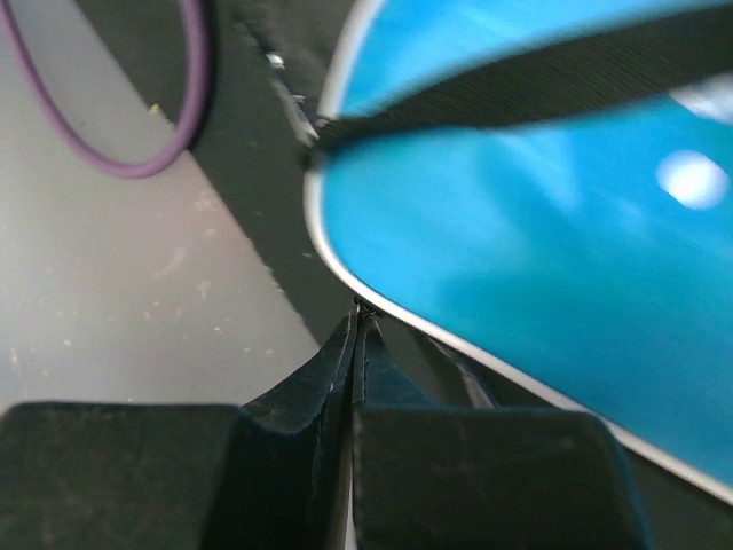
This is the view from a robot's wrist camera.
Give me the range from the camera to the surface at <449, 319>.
about 6.3 inches
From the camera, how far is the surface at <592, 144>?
about 5.2 inches
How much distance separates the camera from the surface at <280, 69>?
about 6.6 inches
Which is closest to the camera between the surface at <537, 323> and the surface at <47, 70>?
the surface at <537, 323>
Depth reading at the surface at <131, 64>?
about 7.8 inches
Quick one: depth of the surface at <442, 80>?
about 5.5 inches
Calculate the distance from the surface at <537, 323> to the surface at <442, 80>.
about 3.3 inches
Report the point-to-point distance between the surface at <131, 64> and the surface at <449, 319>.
about 7.0 inches
